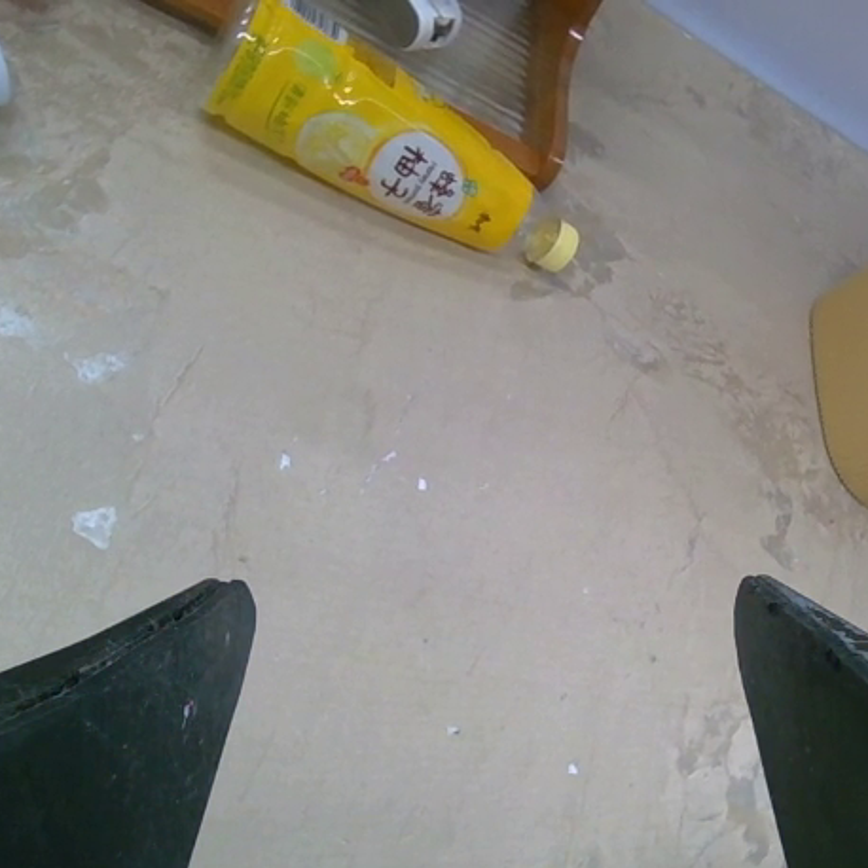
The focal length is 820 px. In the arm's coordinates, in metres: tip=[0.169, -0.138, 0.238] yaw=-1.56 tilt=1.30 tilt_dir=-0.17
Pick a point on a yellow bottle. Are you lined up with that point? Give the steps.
Yellow bottle: pixel (315, 95)
Spot straight below the gripper: (196, 712)
Offset right in the picture ≈ -0.003 m
Offset up in the picture ≈ 0.272 m
Picture right, in the arm's axes = (cos(yaw), sin(yaw)) = (cos(-1.56), sin(-1.56)) = (0.011, -1.000)
Picture up, in the arm's axes = (-sin(yaw), cos(yaw)) = (1.000, 0.011)
Move = offset right × picture right + offset up × picture up = -0.003 × (0.011, -1.000) + 0.272 × (1.000, 0.011) = (0.272, 0.006) m
New position = tip + move = (0.169, -0.138) + (0.272, 0.006) = (0.441, -0.132) m
Length of the move = √(0.272² + 0.006²) = 0.272 m
Lined up (within 0.02 m)? 0.272 ≥ 0.02, so no
